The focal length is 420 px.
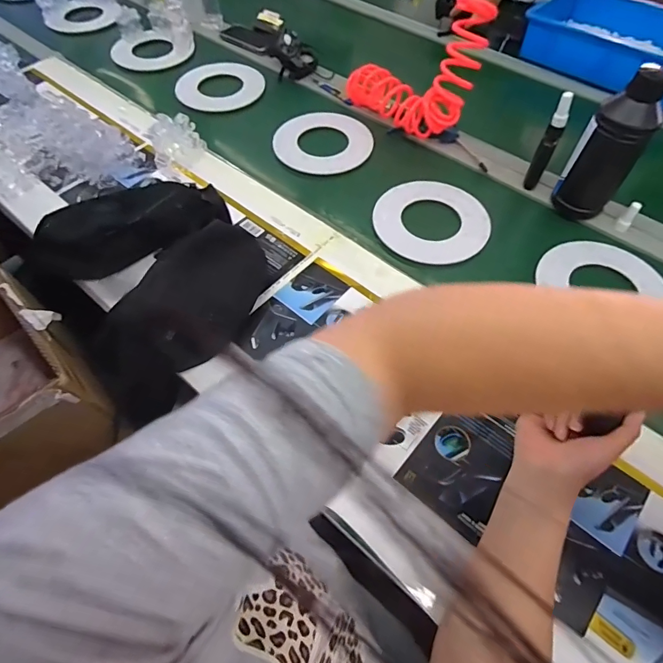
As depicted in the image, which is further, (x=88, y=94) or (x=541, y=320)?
(x=88, y=94)

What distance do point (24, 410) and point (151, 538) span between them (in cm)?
38.9

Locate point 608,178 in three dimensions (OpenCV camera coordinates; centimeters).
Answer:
(43.0, -23.8, 65.2)

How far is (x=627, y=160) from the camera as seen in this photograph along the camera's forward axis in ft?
2.047

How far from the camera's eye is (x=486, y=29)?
3.613ft

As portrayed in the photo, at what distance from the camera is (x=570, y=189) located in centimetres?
69.3

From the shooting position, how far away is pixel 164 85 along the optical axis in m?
1.045

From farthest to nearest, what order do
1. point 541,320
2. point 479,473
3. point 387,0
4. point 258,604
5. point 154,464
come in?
point 387,0
point 479,473
point 258,604
point 541,320
point 154,464

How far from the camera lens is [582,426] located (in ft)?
1.366

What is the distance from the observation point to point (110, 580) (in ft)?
0.525

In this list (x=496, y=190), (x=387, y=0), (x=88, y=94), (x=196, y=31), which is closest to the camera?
(x=496, y=190)

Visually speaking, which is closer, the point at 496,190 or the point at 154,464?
the point at 154,464

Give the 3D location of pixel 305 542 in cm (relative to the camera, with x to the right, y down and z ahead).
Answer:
(-2.9, 23.2, 46.2)

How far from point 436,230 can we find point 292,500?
0.593 metres

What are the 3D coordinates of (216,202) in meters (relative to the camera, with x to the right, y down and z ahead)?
(-0.186, -0.209, 0.680)

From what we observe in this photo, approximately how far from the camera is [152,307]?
0.552 metres

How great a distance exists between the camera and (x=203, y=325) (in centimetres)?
58.5

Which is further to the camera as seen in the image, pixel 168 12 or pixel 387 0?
pixel 387 0

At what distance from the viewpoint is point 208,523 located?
0.184 m

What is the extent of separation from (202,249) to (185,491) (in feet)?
1.516

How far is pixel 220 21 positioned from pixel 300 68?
31.9cm

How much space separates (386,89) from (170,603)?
890 mm

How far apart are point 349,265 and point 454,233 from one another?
191 mm
